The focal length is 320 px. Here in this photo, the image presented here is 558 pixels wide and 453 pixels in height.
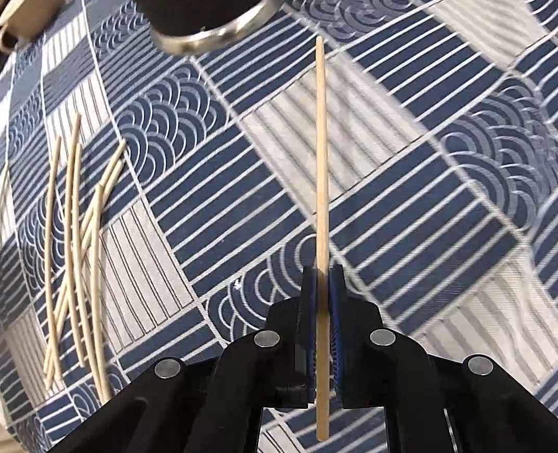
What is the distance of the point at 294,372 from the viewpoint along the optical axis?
0.075 metres

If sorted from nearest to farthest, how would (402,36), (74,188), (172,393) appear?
1. (172,393)
2. (402,36)
3. (74,188)

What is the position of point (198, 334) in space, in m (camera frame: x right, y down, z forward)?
(-0.044, 0.058, 0.162)

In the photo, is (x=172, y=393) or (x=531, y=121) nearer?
(x=172, y=393)

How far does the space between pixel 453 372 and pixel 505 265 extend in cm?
9.1

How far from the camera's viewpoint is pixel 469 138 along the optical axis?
14.3 centimetres

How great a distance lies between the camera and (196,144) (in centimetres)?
18.3

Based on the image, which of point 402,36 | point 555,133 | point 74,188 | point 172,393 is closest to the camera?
point 172,393

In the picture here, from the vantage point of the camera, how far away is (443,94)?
0.493ft

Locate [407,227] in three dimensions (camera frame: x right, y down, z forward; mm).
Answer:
(61, 1, 144)

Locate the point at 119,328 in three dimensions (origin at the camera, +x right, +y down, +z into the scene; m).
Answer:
(-0.101, 0.064, 0.175)

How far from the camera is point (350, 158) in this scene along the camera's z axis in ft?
0.517

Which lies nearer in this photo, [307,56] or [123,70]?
[307,56]

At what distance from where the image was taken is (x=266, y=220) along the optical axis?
16.3 cm

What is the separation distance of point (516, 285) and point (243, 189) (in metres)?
0.151

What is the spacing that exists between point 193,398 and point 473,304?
128mm

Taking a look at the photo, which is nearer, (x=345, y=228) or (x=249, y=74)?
(x=345, y=228)

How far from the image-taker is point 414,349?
2.91 inches

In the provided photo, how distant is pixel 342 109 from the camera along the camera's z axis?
164 millimetres

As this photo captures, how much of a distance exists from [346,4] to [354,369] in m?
0.216

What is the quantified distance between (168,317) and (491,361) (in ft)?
0.513

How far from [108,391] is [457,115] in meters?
0.273

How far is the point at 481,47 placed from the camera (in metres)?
0.148
